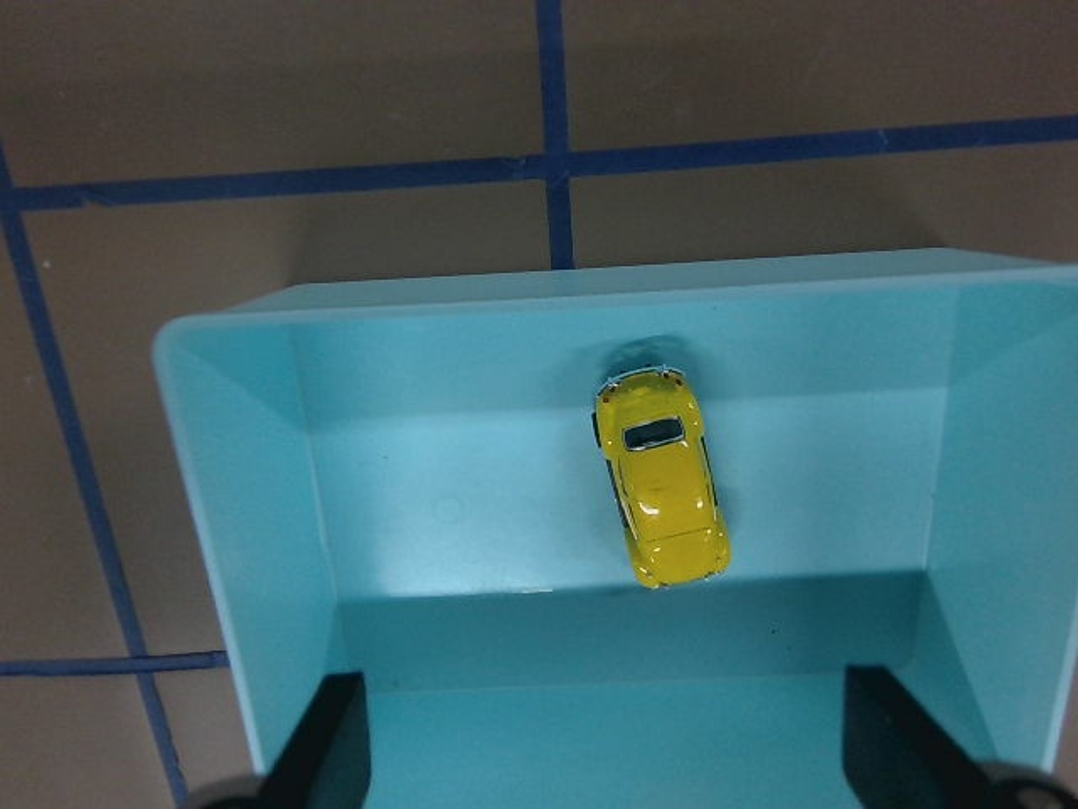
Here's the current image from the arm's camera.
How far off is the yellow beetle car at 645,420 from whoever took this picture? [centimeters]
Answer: Its depth is about 33.1 cm.
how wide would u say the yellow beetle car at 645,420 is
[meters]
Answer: That'd be about 0.042 m.
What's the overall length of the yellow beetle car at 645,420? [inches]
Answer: 3.8 in.
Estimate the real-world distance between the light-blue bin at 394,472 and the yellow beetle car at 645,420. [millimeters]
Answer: roughly 125 mm
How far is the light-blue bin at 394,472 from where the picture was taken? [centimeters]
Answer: 37.3 cm, roughly.
